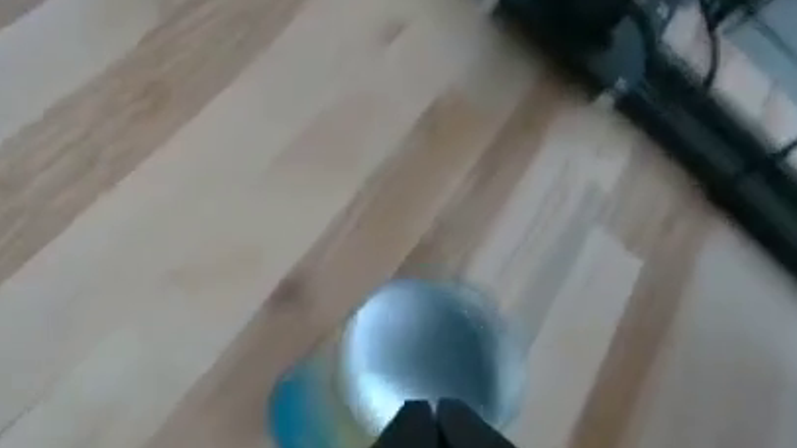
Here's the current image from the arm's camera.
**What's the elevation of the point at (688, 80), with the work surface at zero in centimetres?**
approx. 2.1 cm

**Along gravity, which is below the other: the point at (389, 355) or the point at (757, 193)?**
the point at (757, 193)

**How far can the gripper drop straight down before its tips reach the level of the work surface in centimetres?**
approx. 18.6 cm

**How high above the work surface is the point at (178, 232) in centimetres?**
approx. 0.0 cm

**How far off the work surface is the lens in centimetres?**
approx. 28.3 cm

